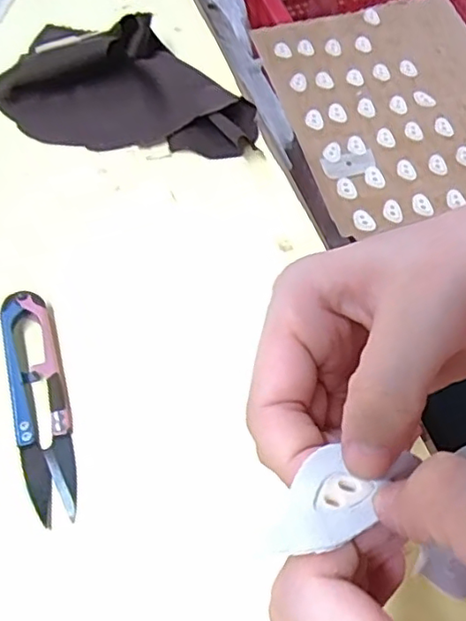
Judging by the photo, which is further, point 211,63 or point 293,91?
point 293,91

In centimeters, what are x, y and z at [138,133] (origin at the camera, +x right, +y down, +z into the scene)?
(-4.5, -9.1, 33.8)

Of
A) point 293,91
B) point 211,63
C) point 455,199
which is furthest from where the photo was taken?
point 293,91

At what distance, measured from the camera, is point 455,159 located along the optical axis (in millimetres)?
575

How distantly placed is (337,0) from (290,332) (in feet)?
3.283

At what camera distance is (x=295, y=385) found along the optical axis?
175 millimetres

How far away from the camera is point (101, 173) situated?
33.8 centimetres

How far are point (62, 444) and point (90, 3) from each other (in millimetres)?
274

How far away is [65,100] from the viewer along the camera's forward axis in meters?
0.363

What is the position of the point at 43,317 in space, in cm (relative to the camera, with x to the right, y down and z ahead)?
(-7.9, 0.4, 28.7)

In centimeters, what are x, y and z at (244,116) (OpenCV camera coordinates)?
(1.0, -10.1, 33.0)

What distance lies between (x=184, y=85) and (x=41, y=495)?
0.706 ft

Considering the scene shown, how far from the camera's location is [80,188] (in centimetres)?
33.9

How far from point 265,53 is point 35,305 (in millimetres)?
488

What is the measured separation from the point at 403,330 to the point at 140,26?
263 millimetres

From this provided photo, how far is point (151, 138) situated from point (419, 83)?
417mm

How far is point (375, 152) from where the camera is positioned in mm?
592

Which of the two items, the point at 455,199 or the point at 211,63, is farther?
the point at 455,199

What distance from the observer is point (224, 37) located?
46.7 centimetres

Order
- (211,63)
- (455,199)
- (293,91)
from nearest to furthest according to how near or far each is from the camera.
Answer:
(211,63), (455,199), (293,91)

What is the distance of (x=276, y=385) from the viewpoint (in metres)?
0.175

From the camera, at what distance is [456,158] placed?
575 mm
